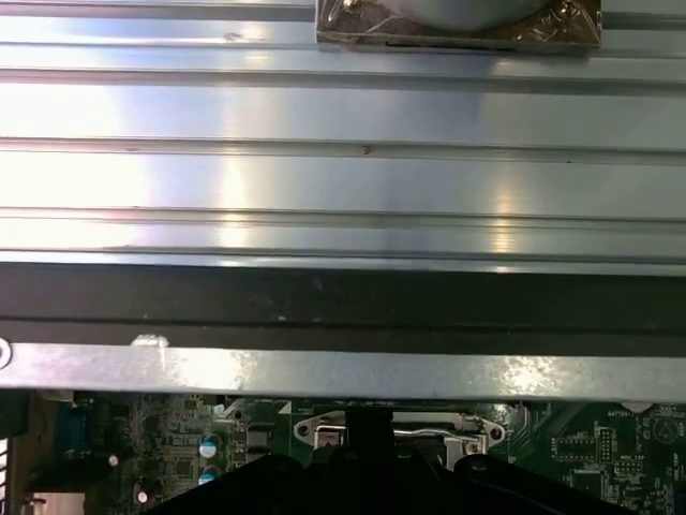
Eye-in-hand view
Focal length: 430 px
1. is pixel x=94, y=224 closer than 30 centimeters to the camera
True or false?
True
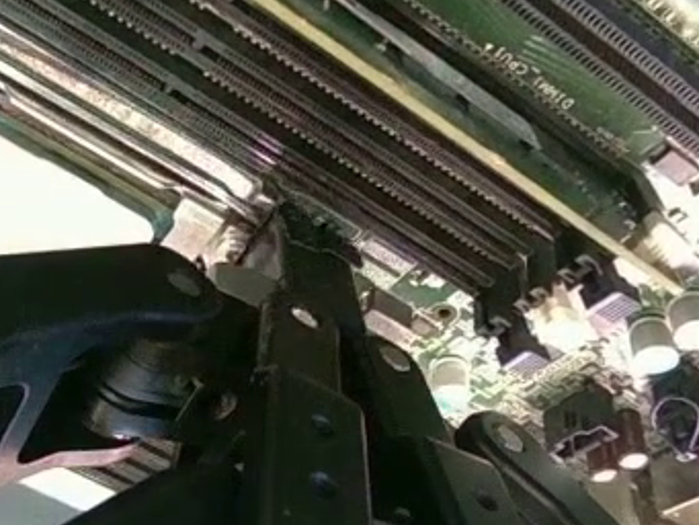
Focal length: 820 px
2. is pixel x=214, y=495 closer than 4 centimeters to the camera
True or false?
False
